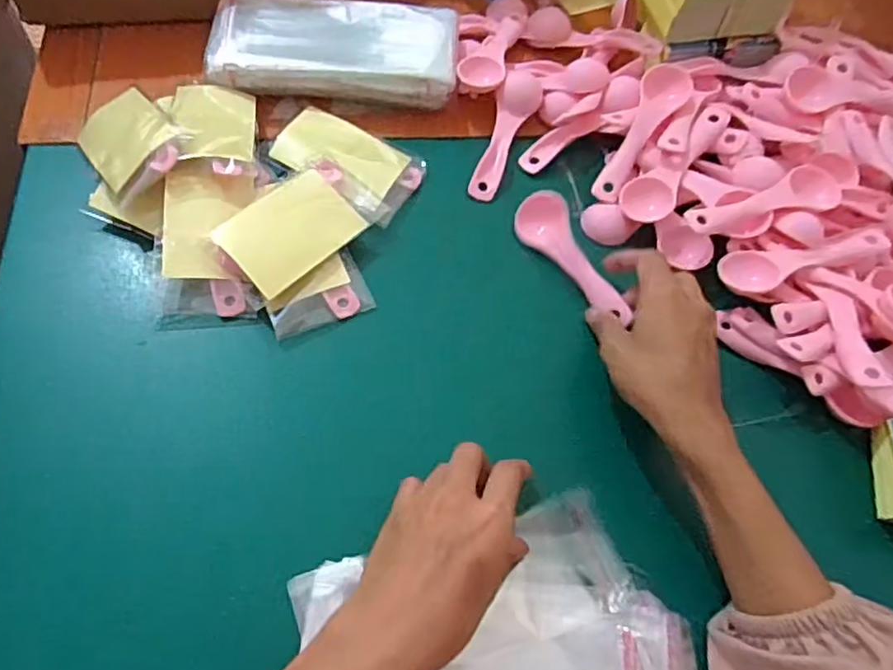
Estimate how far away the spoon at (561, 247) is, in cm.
43.4
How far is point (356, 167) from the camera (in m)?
0.462
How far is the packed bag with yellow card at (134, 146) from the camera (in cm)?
44.3
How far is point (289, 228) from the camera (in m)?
0.428
